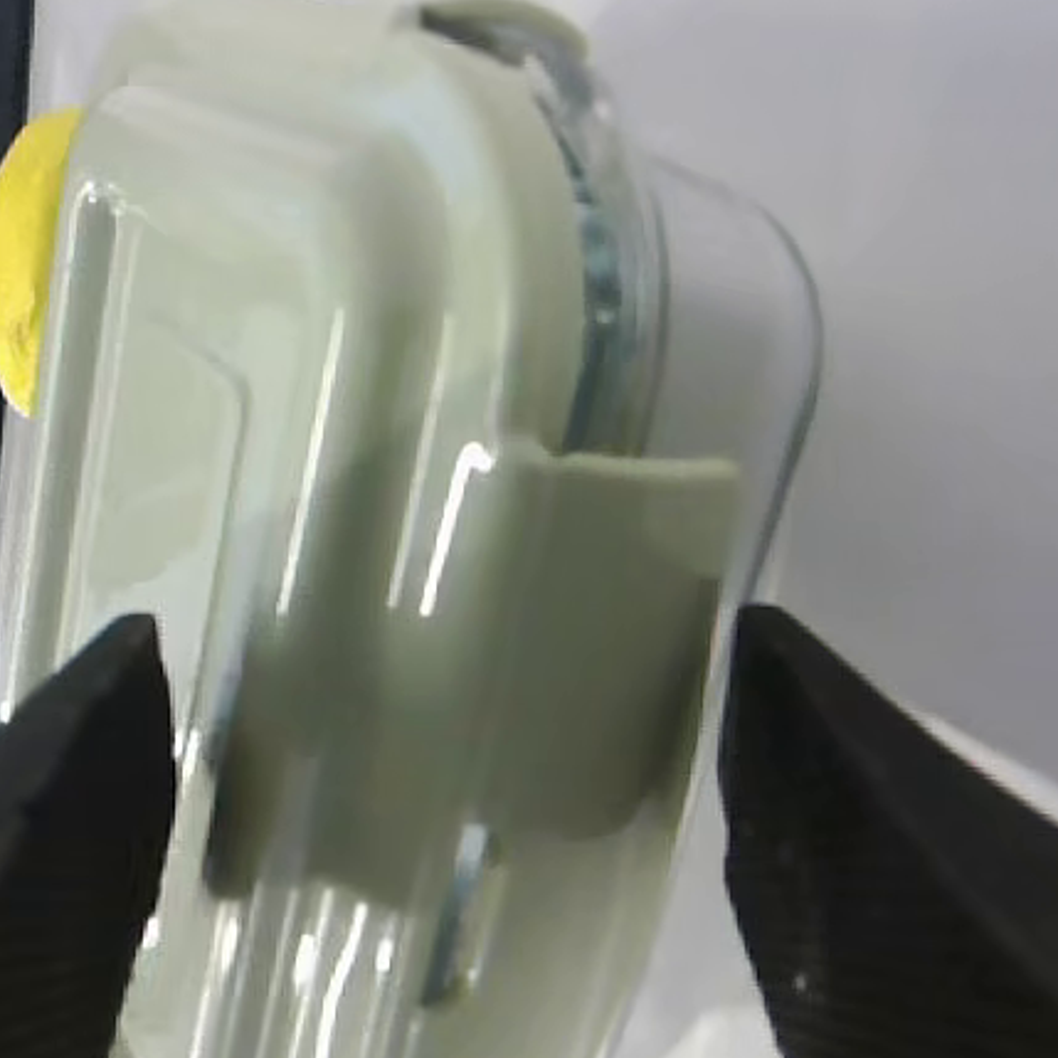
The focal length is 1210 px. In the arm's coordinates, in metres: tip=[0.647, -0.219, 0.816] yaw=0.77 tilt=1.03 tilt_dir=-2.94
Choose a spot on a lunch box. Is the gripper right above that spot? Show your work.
Lunch box: at (395, 583)
Where the gripper would land: (437, 692)
Error right in the picture ≈ 0.010 m, after correcting for the viewing angle (in raw pixels, the point is left of the landing spot)
Error up in the picture ≈ 0.012 m
Picture right, in the arm's axes = (cos(yaw), sin(yaw)) = (cos(0.77), sin(0.77)) = (0.718, 0.696)
Picture up, in the arm's axes = (-sin(yaw), cos(yaw)) = (-0.696, 0.718)
Move = error right × picture right + error up × picture up = 0.010 × (0.718, 0.696) + 0.012 × (-0.696, 0.718) = (-0.001, 0.016) m
Goal = tip + move = (0.647, -0.219) + (-0.001, 0.016) = (0.646, -0.203) m
Distance to move = √((-0.001)² + 0.016²) = 0.016 m
Lined up (within 0.02 m)? 0.016 < 0.02, so yes
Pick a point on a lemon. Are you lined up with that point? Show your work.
Lemon: at (25, 262)
Where the gripper would land: (437, 692)
Error right in the picture ≈ -0.135 m
Error up in the picture ≈ 0.066 m
Picture right, in the arm's axes = (cos(yaw), sin(yaw)) = (cos(0.77), sin(0.77)) = (0.718, 0.696)
Picture up, in the arm's axes = (-sin(yaw), cos(yaw)) = (-0.696, 0.718)
Move = error right × picture right + error up × picture up = -0.135 × (0.718, 0.696) + 0.066 × (-0.696, 0.718) = (-0.143, -0.047) m
Goal = tip + move = (0.647, -0.219) + (-0.143, -0.047) = (0.504, -0.266) m
Distance to move = √((-0.143)² + (-0.047)²) = 0.151 m
Lined up (within 0.02 m)? 0.151 ≥ 0.02, so no
